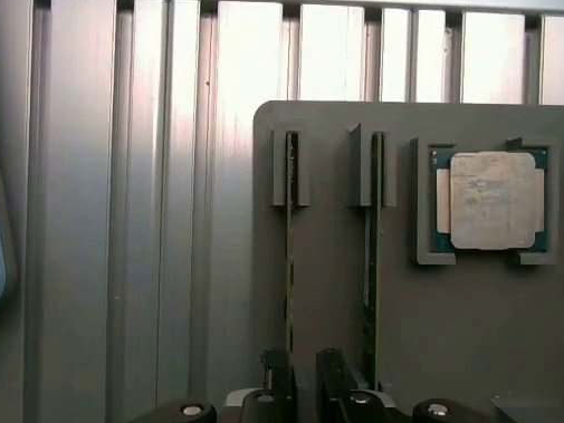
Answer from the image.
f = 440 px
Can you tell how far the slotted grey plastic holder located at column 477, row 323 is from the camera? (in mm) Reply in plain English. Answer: From the viewpoint of this photo, the slotted grey plastic holder located at column 477, row 323 is 208 mm away.
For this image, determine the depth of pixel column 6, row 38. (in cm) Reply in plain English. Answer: From the lens, pixel column 6, row 38 is about 20.7 cm away.
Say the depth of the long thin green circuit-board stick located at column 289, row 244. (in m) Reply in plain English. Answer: The long thin green circuit-board stick located at column 289, row 244 is at a depth of 0.194 m.
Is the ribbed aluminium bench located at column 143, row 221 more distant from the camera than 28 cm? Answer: No.
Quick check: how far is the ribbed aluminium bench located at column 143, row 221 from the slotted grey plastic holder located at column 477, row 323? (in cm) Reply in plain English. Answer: Measured point to point, the ribbed aluminium bench located at column 143, row 221 and the slotted grey plastic holder located at column 477, row 323 are 16.6 cm apart.
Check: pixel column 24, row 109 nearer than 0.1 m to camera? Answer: No.
